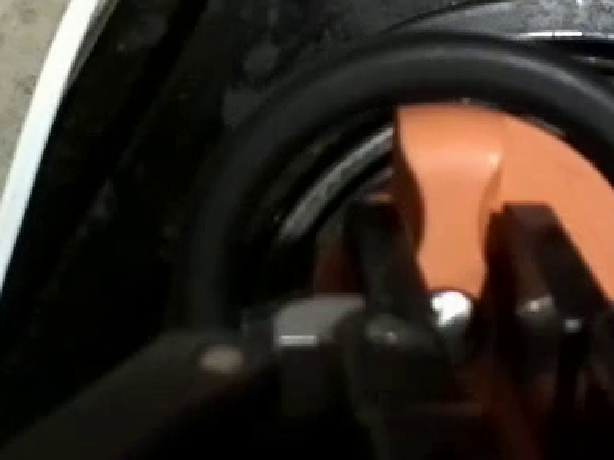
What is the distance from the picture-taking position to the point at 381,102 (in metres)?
0.178

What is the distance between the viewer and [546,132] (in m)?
0.178

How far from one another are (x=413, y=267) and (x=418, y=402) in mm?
39

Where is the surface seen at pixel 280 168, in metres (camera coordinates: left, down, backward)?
(0.004, -0.010, -0.182)

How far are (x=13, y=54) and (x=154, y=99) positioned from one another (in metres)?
0.070

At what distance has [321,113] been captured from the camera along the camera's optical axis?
0.178 meters

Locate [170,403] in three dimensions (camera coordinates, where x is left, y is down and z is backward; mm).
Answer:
(13, 17, -113)

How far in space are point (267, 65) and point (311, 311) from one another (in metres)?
0.209

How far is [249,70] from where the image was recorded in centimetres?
33.7

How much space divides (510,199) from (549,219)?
1.1cm

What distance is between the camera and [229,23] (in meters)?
0.334

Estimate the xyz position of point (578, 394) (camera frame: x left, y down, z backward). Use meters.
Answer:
(-0.032, 0.019, -0.142)

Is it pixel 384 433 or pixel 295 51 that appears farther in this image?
pixel 295 51

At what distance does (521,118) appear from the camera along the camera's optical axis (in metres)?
0.178

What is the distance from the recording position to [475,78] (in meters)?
0.175

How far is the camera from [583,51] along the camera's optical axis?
333mm

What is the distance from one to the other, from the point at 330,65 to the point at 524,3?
0.541ft

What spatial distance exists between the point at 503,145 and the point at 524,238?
0.063 feet

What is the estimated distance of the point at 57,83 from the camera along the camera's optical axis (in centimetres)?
28.3
